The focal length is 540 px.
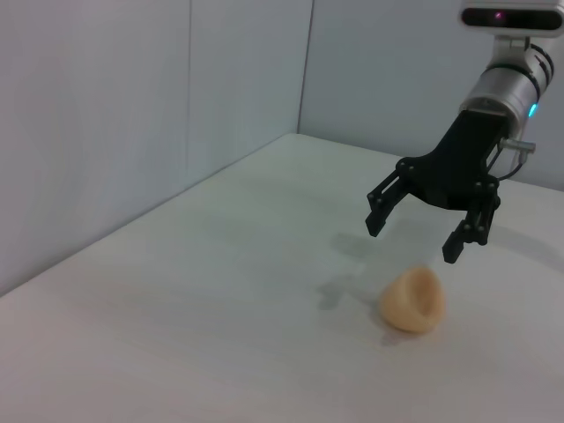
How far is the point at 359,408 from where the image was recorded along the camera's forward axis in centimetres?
39.6

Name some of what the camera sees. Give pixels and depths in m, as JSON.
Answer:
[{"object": "large plain white table", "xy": [204, 308], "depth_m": 0.484}]

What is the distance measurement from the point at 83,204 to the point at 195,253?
0.122 m

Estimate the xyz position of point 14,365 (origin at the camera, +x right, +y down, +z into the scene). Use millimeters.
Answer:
(-191, 111, 396)

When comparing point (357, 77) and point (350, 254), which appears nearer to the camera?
point (350, 254)

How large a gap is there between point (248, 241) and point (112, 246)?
0.480 feet

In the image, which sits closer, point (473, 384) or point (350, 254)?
point (473, 384)

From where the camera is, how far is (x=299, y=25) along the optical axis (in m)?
0.872

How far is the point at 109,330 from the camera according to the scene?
1.453 ft

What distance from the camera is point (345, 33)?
90.2 centimetres

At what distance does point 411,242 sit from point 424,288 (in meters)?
0.179

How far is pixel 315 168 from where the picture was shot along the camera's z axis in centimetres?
84.6

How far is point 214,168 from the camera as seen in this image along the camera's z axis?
75.3 cm

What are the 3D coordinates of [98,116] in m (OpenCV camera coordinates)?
(-0.169, -0.093, 0.515)

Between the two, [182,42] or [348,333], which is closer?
[348,333]

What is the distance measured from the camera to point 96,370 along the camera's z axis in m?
0.401

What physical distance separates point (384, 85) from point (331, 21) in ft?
0.453

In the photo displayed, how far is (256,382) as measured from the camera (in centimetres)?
40.9
